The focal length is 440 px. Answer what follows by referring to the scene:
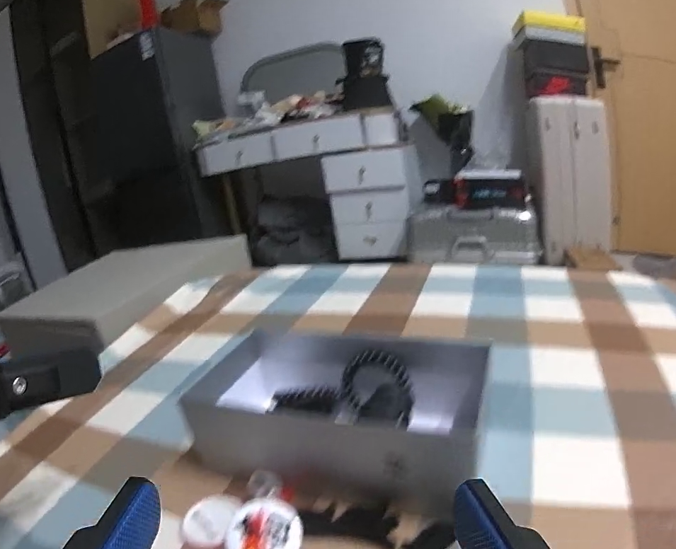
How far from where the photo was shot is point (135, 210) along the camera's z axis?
2231 mm

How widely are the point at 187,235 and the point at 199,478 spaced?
2029mm

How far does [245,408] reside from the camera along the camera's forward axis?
0.234 m

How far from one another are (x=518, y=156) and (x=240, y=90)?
4.886 ft

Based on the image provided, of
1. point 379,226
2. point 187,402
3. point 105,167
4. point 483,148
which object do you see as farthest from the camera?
point 105,167

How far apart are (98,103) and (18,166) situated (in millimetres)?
1044

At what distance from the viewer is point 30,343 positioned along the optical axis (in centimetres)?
63.3

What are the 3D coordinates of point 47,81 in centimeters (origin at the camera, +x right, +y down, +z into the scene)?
(-179.7, -136.8, 217.3)

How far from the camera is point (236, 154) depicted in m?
1.951

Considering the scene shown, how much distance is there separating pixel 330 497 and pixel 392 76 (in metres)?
2.160

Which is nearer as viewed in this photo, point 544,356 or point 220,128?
point 544,356

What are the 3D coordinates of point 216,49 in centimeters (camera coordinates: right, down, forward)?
(-66.4, -135.5, 226.0)

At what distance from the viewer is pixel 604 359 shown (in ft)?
1.118

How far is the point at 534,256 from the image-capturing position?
144.1 cm

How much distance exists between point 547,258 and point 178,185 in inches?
67.45

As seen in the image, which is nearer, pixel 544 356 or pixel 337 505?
pixel 337 505

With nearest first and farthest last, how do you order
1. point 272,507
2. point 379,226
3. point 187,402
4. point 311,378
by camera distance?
point 272,507 < point 187,402 < point 311,378 < point 379,226

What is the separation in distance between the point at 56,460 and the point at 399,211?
1.657m

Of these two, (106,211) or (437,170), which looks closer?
(437,170)

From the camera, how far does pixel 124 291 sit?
0.609 metres

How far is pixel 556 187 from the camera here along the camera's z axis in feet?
4.941

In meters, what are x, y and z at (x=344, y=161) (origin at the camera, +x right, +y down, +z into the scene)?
(0.031, -0.480, 1.807)

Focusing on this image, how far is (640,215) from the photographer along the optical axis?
1842 mm
